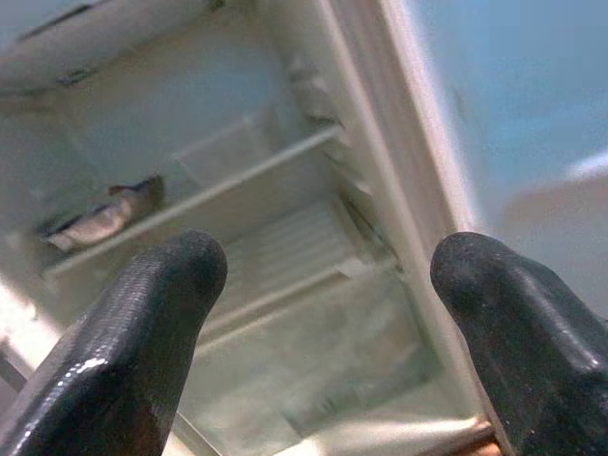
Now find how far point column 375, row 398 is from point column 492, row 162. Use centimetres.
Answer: 46.9
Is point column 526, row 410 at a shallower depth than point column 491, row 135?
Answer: yes
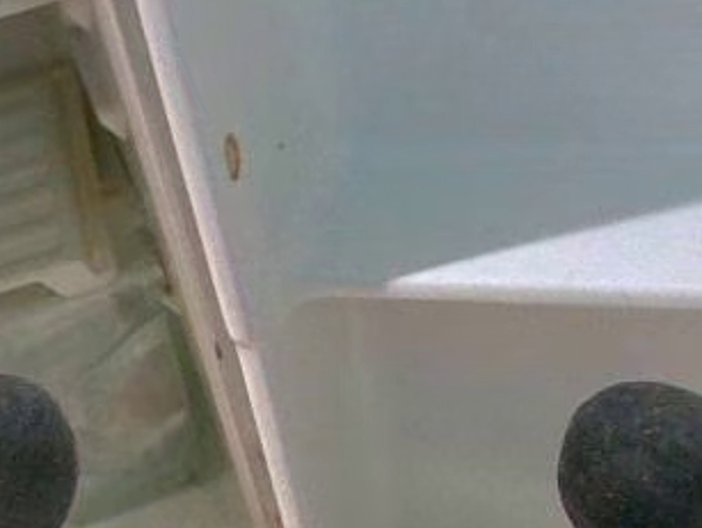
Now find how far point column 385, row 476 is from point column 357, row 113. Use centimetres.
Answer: 20.9
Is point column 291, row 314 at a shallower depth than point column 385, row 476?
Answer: yes
